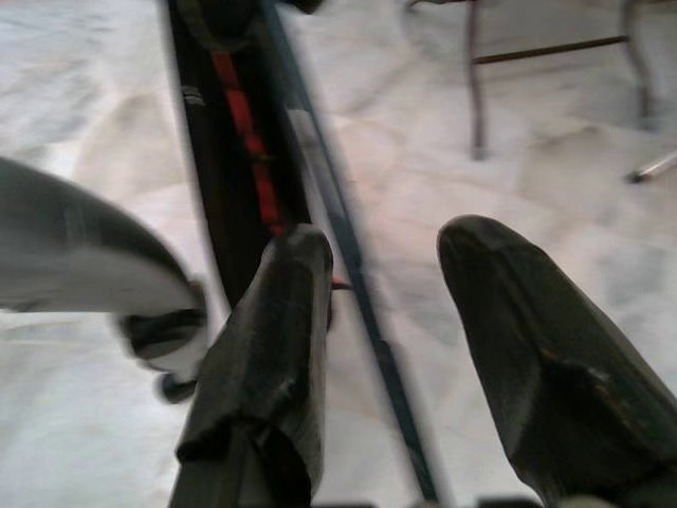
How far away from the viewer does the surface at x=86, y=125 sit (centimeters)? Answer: Roughly 106.5cm.
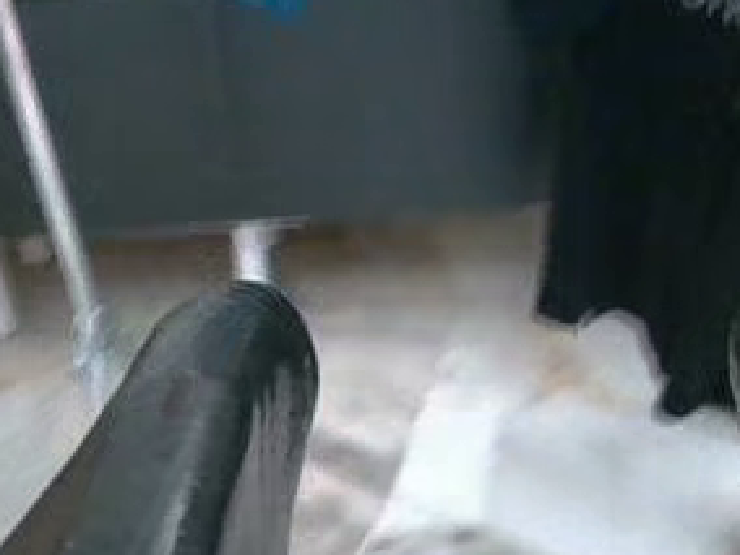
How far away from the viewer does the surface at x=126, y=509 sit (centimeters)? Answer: Roughly 6.2cm.
